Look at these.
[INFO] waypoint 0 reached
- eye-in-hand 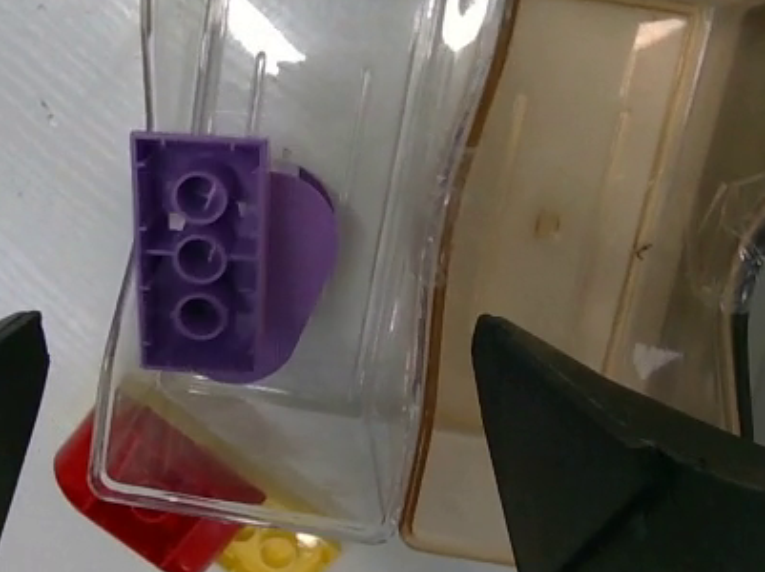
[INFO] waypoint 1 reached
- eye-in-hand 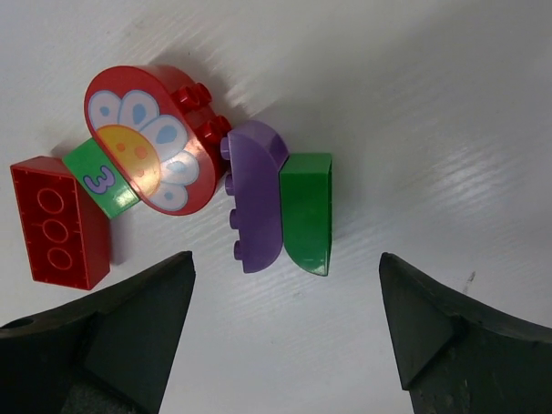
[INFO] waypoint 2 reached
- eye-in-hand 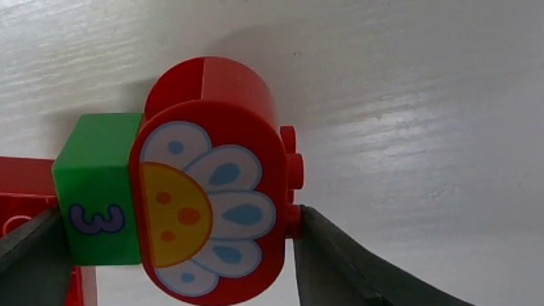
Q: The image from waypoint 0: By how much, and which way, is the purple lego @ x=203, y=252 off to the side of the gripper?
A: 1.5 centimeters left.
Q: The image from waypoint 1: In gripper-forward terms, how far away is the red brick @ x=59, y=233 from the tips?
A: 2.3 centimeters.
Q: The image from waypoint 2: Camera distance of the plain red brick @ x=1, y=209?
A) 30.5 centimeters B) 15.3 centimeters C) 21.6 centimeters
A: B
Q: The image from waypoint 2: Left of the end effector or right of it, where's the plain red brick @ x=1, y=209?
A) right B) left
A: B
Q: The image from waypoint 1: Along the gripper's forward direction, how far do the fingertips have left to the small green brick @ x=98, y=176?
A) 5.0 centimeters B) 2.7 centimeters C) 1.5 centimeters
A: B
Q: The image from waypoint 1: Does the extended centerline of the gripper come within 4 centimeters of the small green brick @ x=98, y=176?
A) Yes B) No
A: B
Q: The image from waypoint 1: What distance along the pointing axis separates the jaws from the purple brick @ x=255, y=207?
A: 1.7 centimeters.
